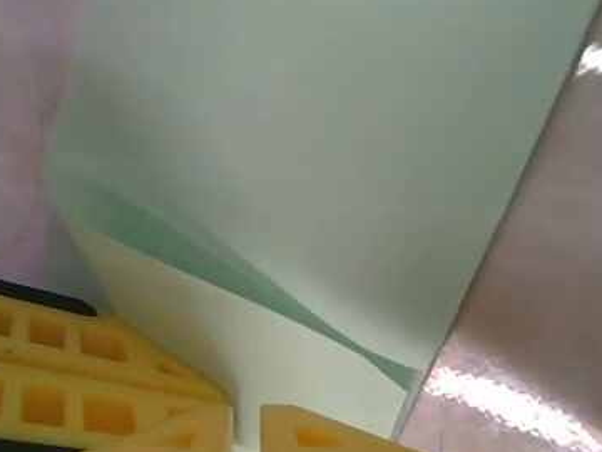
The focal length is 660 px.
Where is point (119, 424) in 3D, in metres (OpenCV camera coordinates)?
(-0.033, 0.036, 0.120)

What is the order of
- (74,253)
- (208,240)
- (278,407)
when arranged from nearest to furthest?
(278,407), (208,240), (74,253)

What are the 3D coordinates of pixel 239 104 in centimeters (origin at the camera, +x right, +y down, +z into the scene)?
(-1.1, -2.2, 11.8)

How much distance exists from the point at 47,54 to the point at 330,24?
7.1cm

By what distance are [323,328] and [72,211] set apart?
67mm

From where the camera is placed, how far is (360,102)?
0.106 metres

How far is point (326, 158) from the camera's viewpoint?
11.2 cm

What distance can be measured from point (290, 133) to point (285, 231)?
18 millimetres

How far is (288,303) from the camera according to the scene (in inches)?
4.88

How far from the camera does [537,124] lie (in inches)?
3.70

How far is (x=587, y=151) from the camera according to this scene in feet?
0.301

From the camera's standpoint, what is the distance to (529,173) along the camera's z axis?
9.6 cm

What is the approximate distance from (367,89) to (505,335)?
0.143 ft

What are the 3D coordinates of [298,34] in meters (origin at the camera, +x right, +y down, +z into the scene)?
(-0.001, -0.032, 0.109)

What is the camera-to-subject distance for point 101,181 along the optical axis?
0.466 feet

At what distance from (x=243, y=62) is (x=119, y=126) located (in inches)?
1.37

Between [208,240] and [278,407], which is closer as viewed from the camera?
[278,407]

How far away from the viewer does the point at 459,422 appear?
11.2 cm

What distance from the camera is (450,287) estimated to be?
107 millimetres

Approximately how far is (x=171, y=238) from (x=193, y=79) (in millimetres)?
34

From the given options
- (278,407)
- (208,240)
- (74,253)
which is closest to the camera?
(278,407)

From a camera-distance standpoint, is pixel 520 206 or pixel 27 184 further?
pixel 27 184
